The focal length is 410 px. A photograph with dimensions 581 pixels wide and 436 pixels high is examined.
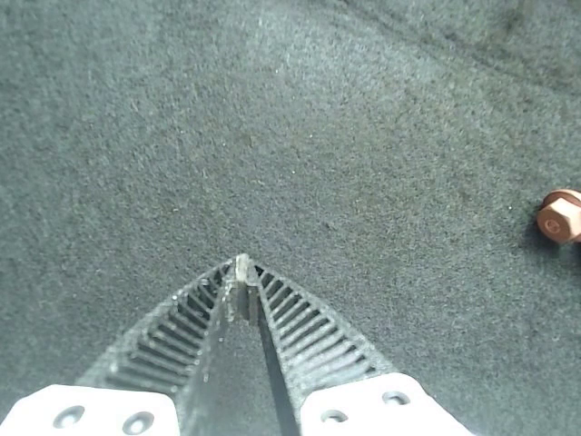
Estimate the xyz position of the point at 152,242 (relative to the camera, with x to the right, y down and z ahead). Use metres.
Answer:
(-0.041, 0.009, 0.130)

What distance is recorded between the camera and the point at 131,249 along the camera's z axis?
0.425ft

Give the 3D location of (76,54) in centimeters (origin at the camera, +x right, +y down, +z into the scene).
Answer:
(-6.8, -5.3, 13.7)

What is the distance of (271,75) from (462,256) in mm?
90

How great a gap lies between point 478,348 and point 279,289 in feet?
0.25

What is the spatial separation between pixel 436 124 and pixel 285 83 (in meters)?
0.06

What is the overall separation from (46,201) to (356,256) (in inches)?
3.95

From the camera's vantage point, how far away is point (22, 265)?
127 millimetres

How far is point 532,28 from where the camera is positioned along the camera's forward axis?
6.21 inches

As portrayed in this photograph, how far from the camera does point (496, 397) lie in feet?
0.45

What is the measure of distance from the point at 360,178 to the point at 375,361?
0.230 ft

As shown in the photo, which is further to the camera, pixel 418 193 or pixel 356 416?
pixel 418 193

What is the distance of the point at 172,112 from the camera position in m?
0.14

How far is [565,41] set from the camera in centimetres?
15.9

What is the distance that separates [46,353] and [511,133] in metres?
0.17

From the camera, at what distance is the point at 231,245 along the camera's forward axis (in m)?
0.13

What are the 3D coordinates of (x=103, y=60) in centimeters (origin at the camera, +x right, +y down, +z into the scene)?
(-6.0, -5.1, 13.8)

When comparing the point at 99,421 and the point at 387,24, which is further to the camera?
the point at 387,24

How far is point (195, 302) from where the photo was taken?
10.2 cm

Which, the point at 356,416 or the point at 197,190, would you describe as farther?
the point at 197,190

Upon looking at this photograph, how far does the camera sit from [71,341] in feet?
0.41
